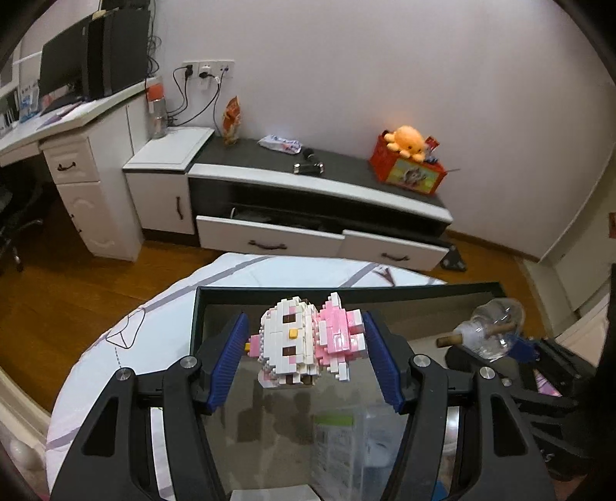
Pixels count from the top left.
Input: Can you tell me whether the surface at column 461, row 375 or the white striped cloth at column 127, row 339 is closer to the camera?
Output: The surface at column 461, row 375.
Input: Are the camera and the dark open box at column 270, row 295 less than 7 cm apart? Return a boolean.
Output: False
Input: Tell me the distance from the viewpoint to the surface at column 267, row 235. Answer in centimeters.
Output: Approximately 94.2 cm.
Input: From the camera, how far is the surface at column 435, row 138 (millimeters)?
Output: Approximately 1006 mm.
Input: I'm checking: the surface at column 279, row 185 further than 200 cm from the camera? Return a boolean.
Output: False
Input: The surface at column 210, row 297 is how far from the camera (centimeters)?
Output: Approximately 12.8 cm.
